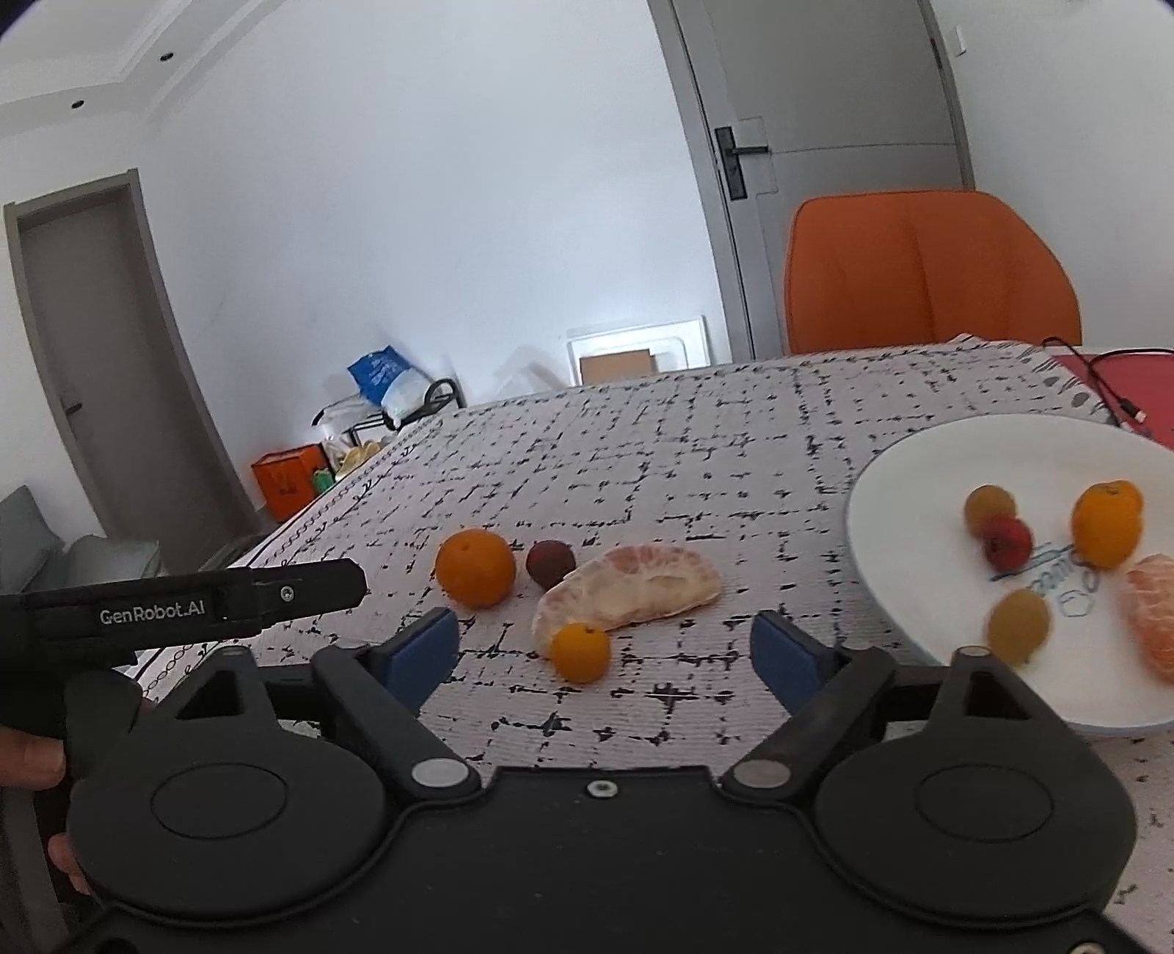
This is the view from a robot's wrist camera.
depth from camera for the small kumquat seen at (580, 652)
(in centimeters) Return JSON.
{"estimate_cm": 20.9}
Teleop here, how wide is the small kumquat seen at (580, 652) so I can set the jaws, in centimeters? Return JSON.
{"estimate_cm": 2.6}
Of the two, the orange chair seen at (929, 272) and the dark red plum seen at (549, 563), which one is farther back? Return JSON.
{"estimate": "orange chair"}
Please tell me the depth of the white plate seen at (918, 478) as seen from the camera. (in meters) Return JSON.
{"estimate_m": 0.233}
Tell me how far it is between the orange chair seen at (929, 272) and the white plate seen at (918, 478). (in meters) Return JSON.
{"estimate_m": 0.616}
